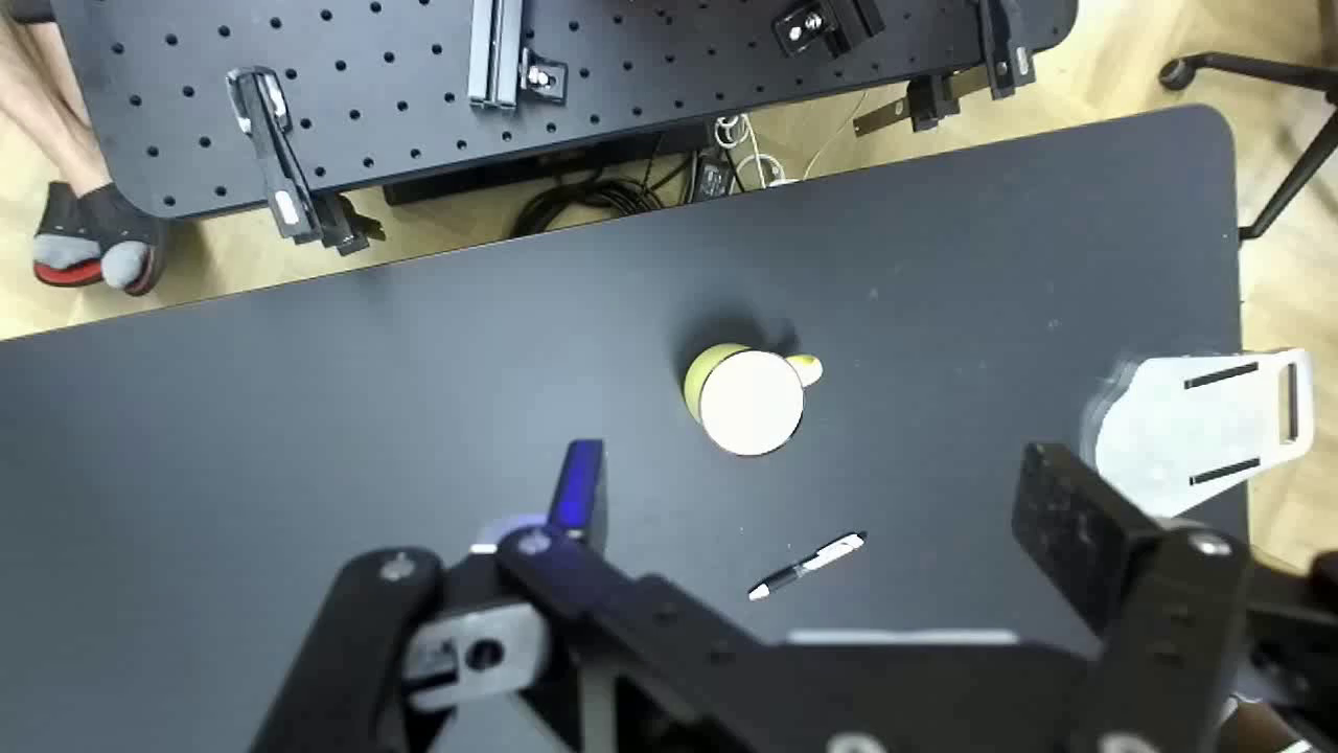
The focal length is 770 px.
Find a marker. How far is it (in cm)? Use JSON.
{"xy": [852, 540], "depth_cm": 79.9}
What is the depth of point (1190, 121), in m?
0.806
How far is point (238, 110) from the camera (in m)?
0.479
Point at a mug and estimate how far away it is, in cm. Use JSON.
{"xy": [745, 383], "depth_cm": 65.8}
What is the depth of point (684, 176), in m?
1.415
